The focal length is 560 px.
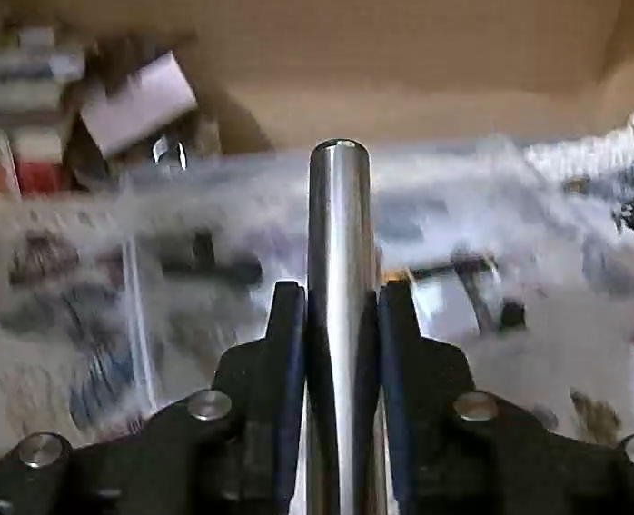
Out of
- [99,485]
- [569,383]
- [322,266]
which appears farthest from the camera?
[569,383]

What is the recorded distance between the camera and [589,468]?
0.074 meters

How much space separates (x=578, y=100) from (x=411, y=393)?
55.7 cm

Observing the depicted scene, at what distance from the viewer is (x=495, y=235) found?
404 mm

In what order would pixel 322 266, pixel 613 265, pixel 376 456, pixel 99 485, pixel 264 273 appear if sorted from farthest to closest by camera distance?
1. pixel 613 265
2. pixel 264 273
3. pixel 322 266
4. pixel 376 456
5. pixel 99 485

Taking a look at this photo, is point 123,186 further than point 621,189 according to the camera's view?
No

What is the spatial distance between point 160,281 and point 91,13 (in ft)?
0.640

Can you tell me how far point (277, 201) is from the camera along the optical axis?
403 mm

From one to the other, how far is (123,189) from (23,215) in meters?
0.083

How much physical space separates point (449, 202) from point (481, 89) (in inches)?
5.63

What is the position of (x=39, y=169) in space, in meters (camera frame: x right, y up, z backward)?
(-0.166, 0.046, -0.301)

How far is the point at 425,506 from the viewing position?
7.4 cm

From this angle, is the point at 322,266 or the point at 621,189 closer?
the point at 322,266

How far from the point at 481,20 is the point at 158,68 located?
288mm

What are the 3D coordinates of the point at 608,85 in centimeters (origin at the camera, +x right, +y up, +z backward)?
(31.0, 17.3, -51.6)

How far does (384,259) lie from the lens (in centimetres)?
37.7

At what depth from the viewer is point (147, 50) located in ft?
1.096

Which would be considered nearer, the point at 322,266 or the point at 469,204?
the point at 322,266

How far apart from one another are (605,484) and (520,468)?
0.015m

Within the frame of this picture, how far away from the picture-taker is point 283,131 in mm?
464

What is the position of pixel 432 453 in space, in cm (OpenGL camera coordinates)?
(1.7, -3.0, -8.0)

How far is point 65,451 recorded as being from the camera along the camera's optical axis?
77 millimetres

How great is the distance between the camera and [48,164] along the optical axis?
30.2cm
